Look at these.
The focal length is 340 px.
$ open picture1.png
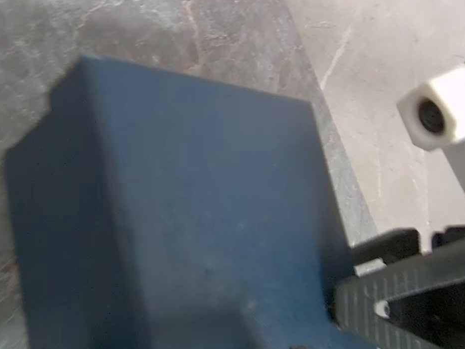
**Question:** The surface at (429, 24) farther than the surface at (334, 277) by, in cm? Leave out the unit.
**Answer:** 29

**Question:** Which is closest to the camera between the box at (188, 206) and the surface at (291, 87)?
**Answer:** box at (188, 206)

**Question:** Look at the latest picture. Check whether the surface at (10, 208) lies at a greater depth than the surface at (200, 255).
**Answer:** Yes.

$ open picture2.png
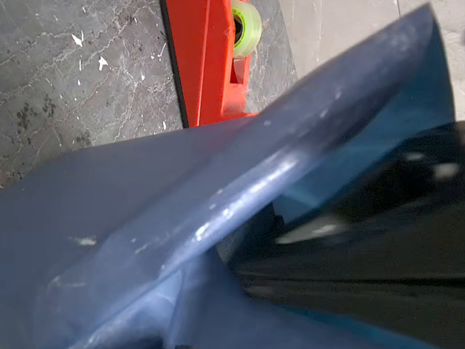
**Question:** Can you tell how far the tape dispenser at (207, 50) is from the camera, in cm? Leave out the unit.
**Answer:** 32

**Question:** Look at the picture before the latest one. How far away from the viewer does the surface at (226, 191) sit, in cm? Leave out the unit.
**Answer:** 11

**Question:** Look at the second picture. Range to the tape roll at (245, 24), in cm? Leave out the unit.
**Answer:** 32

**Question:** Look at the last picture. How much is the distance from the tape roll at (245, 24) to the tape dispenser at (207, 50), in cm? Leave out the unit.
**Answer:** 4

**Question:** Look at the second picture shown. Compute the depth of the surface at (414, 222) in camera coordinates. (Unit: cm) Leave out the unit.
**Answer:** 8

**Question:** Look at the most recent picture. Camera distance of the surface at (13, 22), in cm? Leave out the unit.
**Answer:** 19

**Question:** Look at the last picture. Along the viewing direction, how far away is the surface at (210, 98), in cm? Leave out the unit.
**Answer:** 32

